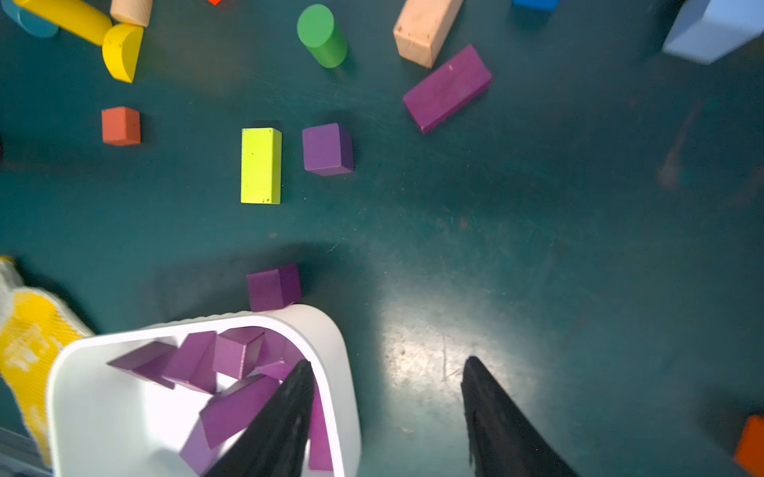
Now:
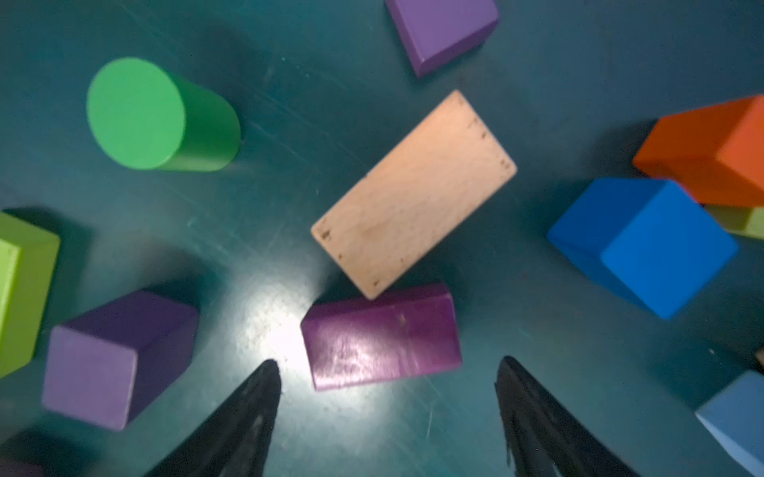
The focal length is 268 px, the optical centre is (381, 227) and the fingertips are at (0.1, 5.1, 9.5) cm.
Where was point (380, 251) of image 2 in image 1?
[425, 22]
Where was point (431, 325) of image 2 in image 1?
[466, 65]
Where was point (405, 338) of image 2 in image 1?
[454, 78]
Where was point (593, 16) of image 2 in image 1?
out of view
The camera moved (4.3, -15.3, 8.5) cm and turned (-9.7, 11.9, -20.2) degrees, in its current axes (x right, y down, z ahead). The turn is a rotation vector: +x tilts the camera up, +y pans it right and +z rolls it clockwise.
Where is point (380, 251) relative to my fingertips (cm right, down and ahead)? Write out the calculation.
Same point in image 1: (425, 22)
Lens distortion: small, but non-square pixels can throw off triangulation
Depth ≈ 8.1 cm
Right of the camera = (x - centre x) * depth / focal length = (380 - 381) * 8.1 / 268 = 0.0 cm
Down from the camera = (y - centre y) * depth / focal length = (251 - 227) * 8.1 / 268 = 0.7 cm
Offset = (right, down, depth) - fingertips = (0.0, 0.7, 8.1) - (0.1, 5.1, 9.5) = (-0.1, -4.4, -1.4) cm
Is that point where the fingertips would close? no
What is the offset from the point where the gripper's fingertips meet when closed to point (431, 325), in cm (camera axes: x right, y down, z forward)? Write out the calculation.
Same point in image 1: (466, 65)
Lens distortion: small, but non-square pixels can throw off triangulation
Depth ≈ 9.9 cm
Right of the camera ≈ 1.9 cm
Down from the camera ≈ 3.4 cm
Offset = (right, down, depth) - fingertips = (1.9, 3.4, 9.9) - (0.1, 5.1, 9.5) = (1.8, -1.7, 0.4) cm
Is that point where the fingertips would close? maybe
